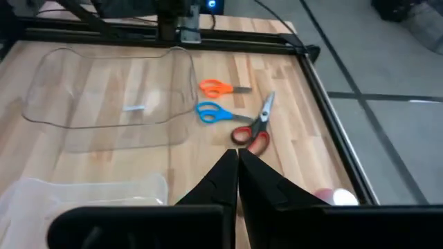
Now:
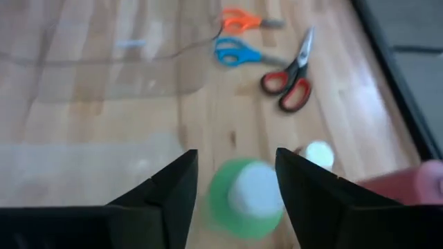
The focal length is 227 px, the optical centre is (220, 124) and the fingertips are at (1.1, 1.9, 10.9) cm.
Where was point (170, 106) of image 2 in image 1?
[163, 153]
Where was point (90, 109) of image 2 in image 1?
[103, 157]
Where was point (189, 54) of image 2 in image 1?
[177, 118]
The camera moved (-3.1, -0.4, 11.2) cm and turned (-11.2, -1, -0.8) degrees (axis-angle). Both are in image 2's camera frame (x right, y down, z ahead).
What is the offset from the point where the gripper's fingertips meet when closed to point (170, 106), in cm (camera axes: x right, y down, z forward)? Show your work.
Same point in image 1: (163, 153)
Lens distortion: small
Without the rotation = (163, 153) rotated by (11.2, 1, 0.8) degrees = (167, 108)
Parallax in x = 167 - 170 = -3 px, too small to triangulate
Estimated depth ≈ 31.3 cm
Right of the camera = (x - centre x) · depth / focal length = (170 - 220) · 31.3 / 227 = -6.9 cm
Down from the camera = (y - centre y) · depth / focal length = (106 - 124) · 31.3 / 227 = -2.5 cm
From the fingertips = (right, down, depth) - fingertips = (-6.9, -2.5, 31.3) - (1.1, 1.9, 10.9) = (-8.0, -4.4, 20.4) cm
Would the fingertips close on that exact spot? no
